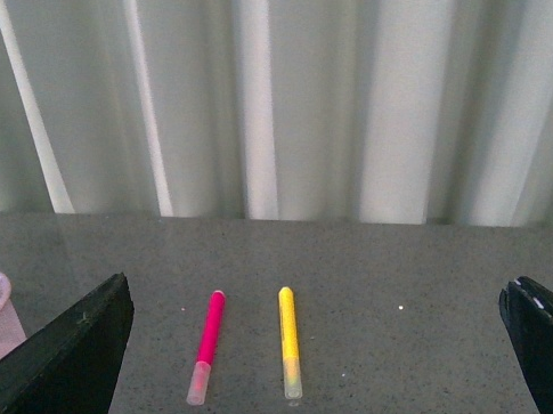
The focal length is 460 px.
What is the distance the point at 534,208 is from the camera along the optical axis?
646 mm

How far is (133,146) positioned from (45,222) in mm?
169

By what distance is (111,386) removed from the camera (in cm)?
9.2

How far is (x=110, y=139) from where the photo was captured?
652 mm

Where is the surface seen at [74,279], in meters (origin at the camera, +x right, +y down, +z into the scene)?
(-0.244, 0.088, 0.549)

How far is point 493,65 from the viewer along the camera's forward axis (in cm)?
54.9

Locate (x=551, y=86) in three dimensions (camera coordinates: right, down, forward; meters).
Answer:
(0.317, -0.139, 0.516)

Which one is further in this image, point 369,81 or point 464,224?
point 464,224

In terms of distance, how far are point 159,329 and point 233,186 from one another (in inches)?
10.56

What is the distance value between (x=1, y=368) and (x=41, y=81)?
1.885 ft

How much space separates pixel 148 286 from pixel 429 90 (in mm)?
404

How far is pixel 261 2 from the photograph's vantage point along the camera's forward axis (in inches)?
19.14

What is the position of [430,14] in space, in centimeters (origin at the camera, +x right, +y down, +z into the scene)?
(16.6, -20.8, 48.1)

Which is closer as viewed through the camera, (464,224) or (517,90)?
(517,90)

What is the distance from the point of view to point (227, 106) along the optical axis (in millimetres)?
617

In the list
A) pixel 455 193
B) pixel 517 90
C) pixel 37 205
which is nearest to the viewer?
pixel 517 90

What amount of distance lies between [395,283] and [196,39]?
0.379m

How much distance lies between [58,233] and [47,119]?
0.522 feet

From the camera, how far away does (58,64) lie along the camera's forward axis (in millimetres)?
560

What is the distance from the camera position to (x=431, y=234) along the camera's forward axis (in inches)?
24.37

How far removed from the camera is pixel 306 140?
0.603 meters

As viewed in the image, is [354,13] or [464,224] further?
[464,224]

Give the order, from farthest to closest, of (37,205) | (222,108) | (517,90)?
(37,205) → (222,108) → (517,90)
